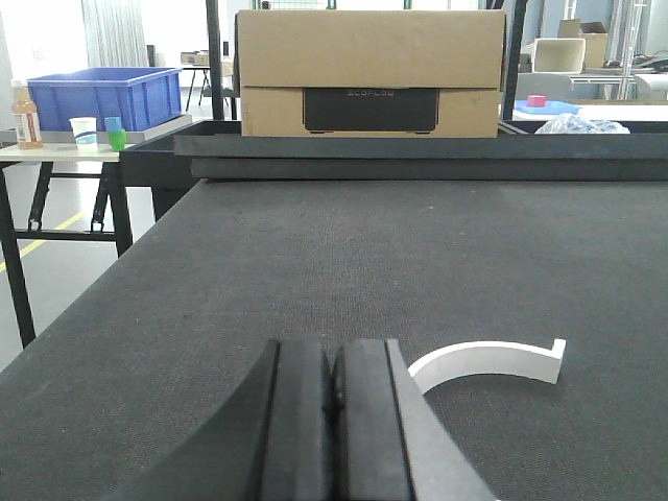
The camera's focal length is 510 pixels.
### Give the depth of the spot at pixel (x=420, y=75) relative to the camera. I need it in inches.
Seen from the camera, the spot at pixel (x=420, y=75) lies at a depth of 35.5 in.

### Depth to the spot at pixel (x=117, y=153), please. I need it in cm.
The spot at pixel (x=117, y=153) appears at a camera distance of 132.4 cm.

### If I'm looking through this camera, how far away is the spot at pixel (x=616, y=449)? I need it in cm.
The estimated depth of the spot at pixel (x=616, y=449) from the camera is 31.5 cm.

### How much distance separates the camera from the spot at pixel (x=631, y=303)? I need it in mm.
The camera is separated from the spot at pixel (x=631, y=303) by 495 mm.

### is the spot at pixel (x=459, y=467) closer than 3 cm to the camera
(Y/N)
N

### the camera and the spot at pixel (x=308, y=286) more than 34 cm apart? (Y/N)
Y

